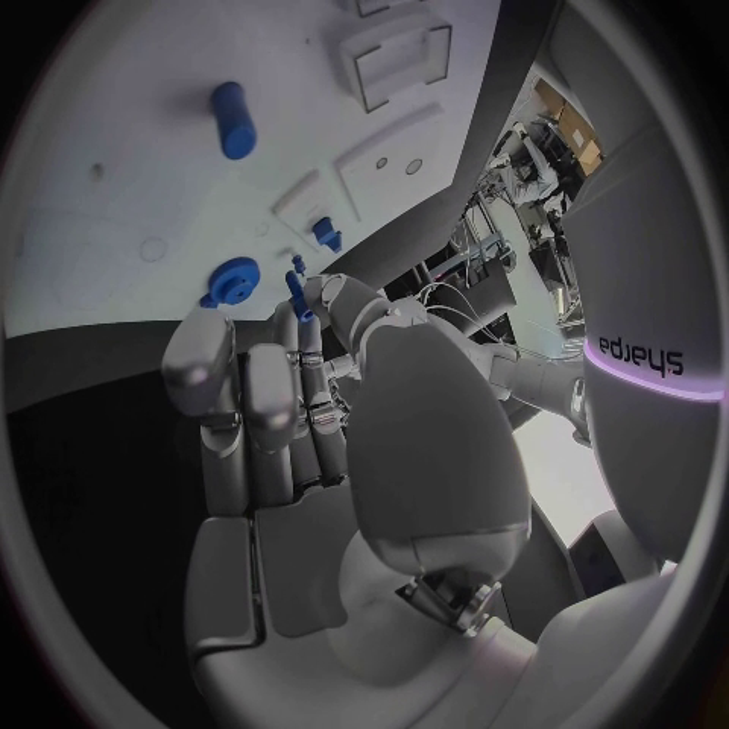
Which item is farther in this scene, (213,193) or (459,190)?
(459,190)

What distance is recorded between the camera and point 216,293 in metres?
0.185

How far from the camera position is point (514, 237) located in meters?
2.270

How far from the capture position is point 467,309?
4.506 ft

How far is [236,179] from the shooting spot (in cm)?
10.5

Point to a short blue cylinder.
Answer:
[231, 120]

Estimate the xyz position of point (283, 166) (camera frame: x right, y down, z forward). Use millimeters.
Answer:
(-58, -122, 123)

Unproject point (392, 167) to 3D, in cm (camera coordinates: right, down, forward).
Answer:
(3.5, -16.6, 17.6)

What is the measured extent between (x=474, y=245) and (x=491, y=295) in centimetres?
31.8

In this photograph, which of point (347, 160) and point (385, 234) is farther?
point (385, 234)

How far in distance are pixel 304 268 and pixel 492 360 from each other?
1.892 feet

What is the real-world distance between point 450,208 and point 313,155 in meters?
0.349

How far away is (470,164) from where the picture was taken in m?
0.234

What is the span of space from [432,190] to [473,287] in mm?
1326

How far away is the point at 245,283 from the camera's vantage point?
19.9cm

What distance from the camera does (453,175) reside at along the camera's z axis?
0.806 feet

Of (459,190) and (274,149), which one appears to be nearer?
(274,149)

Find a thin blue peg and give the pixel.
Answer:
(296,287)

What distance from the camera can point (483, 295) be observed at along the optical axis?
4.289 ft
